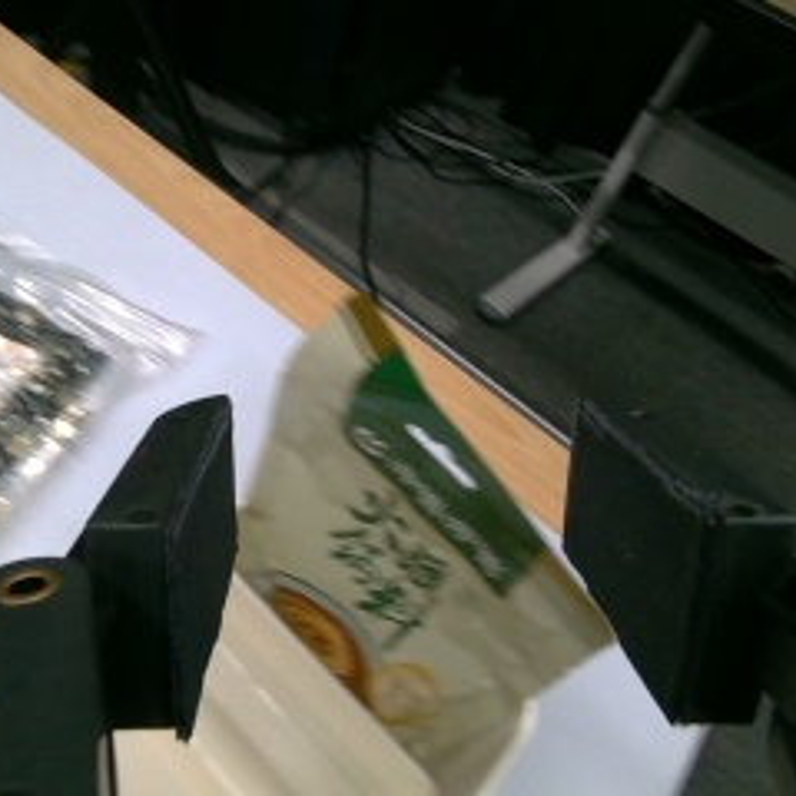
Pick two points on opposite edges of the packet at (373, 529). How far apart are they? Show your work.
Actual size ≈ 13.1 cm
Edges: (278, 401), (514, 718)
Apparent size = √((514 − 278)² + (718 − 401)²) = 395 px
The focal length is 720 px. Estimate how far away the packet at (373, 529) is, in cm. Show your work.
Depth = focal length × actual size / apparent size = 720 × 13.1 / 395 = 23.9 cm
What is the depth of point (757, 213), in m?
1.474
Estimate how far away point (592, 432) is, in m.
0.091
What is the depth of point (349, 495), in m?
0.254
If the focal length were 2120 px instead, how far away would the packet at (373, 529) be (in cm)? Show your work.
Depth = focal length × actual size / apparent size = 2120 × 13.1 / 395 = 70.3 cm
